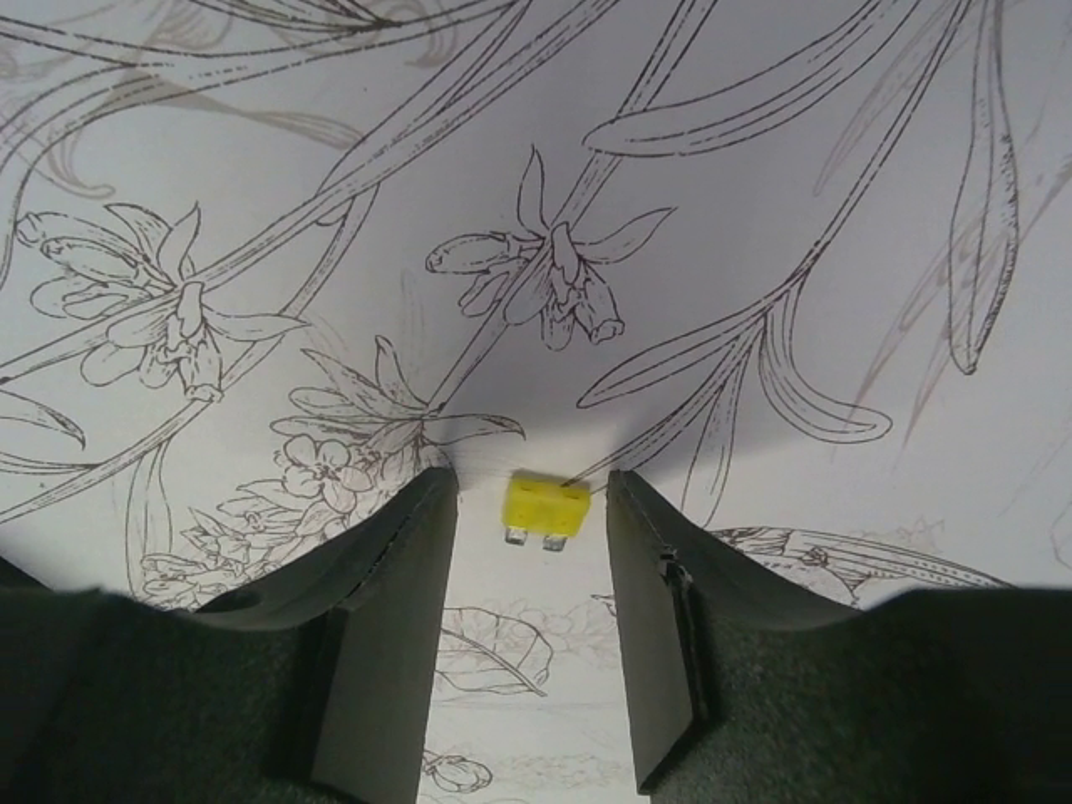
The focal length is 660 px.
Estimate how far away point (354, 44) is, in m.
0.107
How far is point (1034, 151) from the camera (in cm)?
11.7
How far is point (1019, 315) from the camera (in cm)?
13.3
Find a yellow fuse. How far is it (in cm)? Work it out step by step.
Location: (546, 506)
Endpoints: (502, 503), (583, 519)
Apparent size = sqrt((583 - 502)^2 + (519 - 503)^2) = 83 px
True size ≈ 1.9 cm
Depth = focal length * true size / apparent size = 660 * 1.9 / 83 = 15.1 cm
